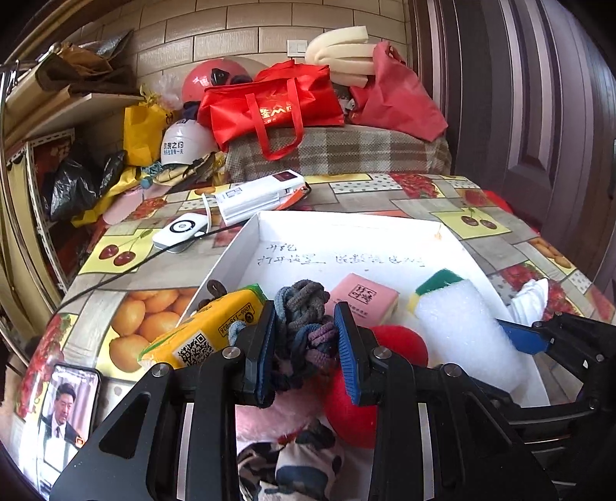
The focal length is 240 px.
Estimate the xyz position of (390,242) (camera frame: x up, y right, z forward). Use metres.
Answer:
(0.010, 0.103, 0.286)

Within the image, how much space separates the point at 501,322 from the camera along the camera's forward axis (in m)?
0.117

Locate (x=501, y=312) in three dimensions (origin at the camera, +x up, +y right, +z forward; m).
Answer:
(-0.050, 0.159, 0.142)

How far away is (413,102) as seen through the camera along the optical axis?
56.7 centimetres

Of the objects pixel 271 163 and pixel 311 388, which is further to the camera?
pixel 271 163

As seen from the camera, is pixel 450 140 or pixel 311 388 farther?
pixel 450 140

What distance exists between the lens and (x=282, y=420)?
0.099 m

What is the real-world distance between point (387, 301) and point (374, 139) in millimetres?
600

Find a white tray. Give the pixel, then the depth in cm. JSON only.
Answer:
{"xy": [454, 239], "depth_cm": 23.1}

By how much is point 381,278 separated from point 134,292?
0.906ft

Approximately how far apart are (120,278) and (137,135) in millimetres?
606

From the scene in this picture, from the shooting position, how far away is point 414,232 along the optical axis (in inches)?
10.88

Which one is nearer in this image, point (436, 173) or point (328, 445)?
point (328, 445)

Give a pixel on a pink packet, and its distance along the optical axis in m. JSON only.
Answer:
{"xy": [364, 297], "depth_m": 0.179}

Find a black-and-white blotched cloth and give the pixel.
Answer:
[292,467]

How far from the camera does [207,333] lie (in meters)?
0.097

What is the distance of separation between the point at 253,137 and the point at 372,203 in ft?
1.245

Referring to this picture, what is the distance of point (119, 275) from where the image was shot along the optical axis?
222mm

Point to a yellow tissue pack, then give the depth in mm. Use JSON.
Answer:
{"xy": [207, 331], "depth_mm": 98}

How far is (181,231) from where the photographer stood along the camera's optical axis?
308 millimetres

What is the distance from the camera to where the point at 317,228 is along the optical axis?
0.297 m
